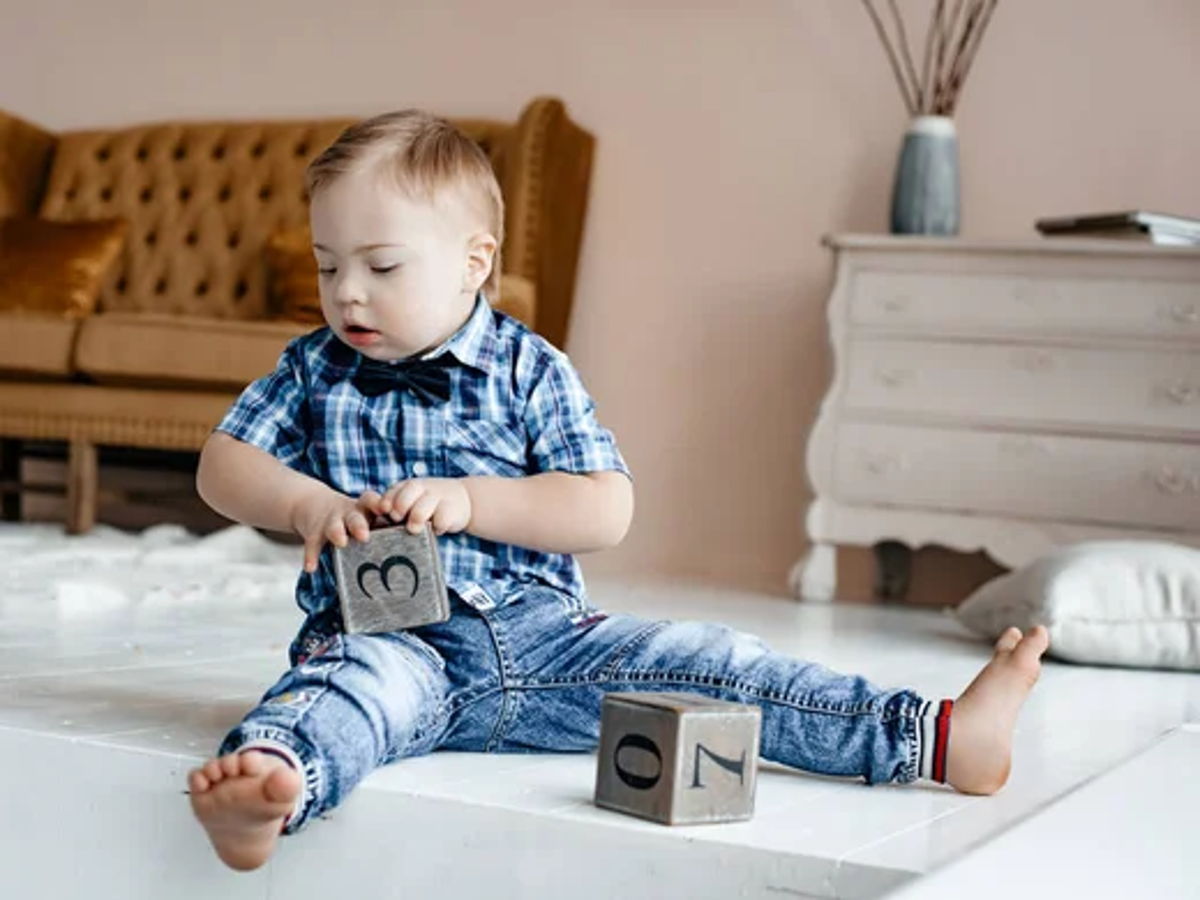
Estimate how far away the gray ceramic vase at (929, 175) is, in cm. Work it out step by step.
Edge pixels: (925, 115), (924, 236)
True size: about 25.8 cm
Size in pixels = sqrt((925 - 924)^2 + (236 - 115)^2) = 121 px
Focal length: about 1780 px
Distance from the camera = focal length * true size / size in pixels = 1780 * 25.8 / 121 = 379.5 cm
